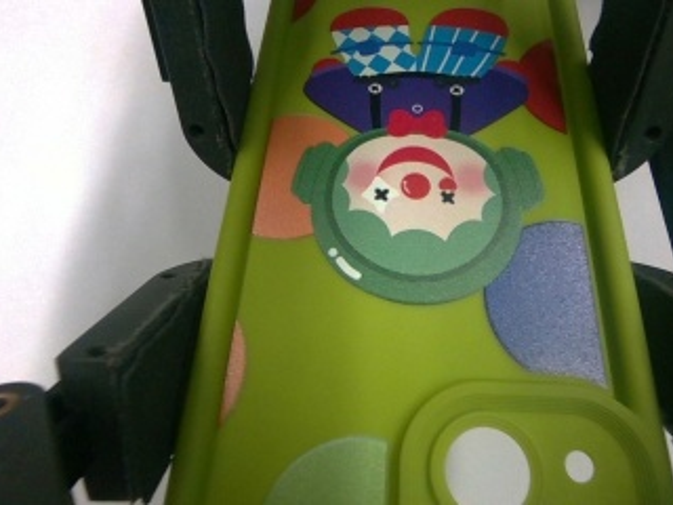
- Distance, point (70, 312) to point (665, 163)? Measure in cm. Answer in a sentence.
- From point (70, 312) to point (665, 163) it is 31.5cm.
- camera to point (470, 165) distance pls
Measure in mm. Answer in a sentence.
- Point (470, 165) has a depth from the camera of 76mm.
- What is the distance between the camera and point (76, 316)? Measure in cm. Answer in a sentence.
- Point (76, 316) has a depth from the camera of 17.5cm.
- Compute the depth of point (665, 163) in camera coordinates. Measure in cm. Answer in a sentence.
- Point (665, 163) is at a depth of 25.6cm.
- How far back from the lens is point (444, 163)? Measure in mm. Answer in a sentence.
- In this image, the depth of point (444, 163) is roughly 77mm.
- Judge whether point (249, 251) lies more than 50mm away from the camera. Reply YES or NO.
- YES.
